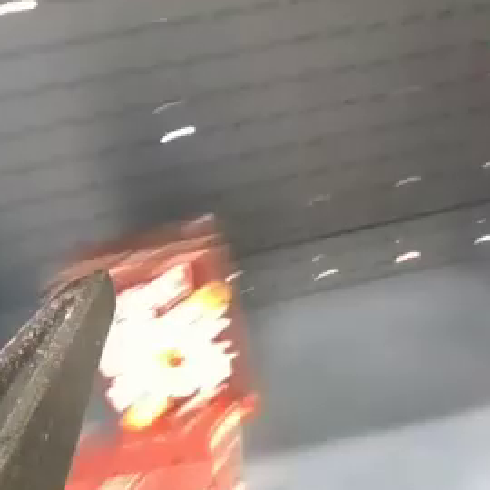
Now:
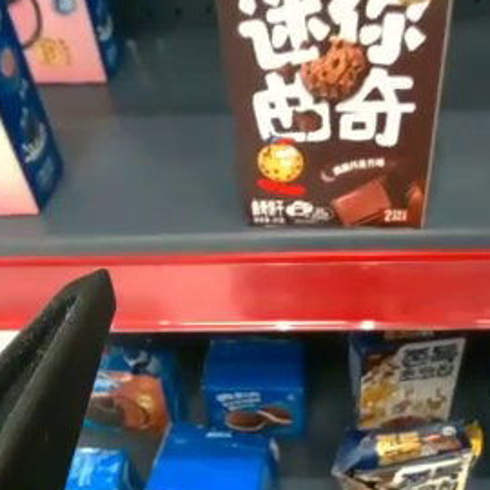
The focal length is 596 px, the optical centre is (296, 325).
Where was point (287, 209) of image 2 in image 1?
out of view
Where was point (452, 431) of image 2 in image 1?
out of view
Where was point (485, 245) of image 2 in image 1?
out of view
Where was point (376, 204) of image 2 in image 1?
out of view
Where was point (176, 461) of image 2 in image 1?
out of view
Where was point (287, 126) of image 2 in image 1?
out of view
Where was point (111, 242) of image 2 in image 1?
out of view
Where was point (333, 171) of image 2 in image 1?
out of view
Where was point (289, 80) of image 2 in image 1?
out of view
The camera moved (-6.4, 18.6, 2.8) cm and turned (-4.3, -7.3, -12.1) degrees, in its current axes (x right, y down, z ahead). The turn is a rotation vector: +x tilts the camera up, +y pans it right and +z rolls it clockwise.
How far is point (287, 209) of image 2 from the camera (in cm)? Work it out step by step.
Same point in image 1: out of view, so can't triangulate
Depth: about 25.6 cm
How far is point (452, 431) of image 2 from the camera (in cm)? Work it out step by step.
Same point in image 1: out of view, so can't triangulate
Depth: about 49.5 cm
